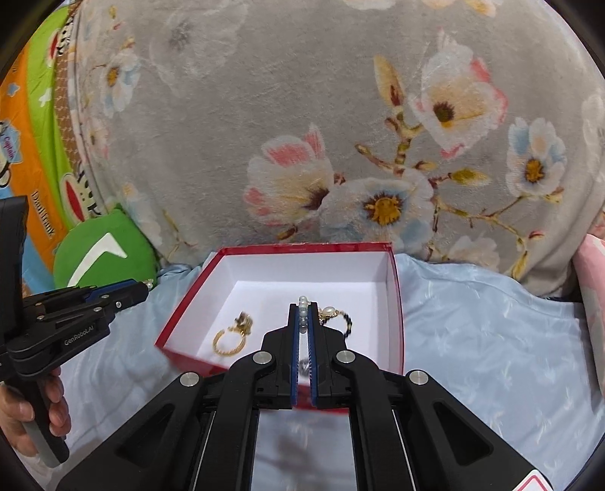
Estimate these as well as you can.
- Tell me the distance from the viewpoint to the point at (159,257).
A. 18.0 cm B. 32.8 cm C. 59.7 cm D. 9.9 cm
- C
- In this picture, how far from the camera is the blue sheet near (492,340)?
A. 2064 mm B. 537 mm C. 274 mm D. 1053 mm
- C
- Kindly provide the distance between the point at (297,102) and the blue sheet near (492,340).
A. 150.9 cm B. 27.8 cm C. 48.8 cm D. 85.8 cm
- C
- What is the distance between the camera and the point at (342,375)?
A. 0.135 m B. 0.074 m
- B
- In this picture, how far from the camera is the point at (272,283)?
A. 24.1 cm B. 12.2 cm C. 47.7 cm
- C
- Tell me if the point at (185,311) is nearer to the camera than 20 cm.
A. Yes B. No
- B
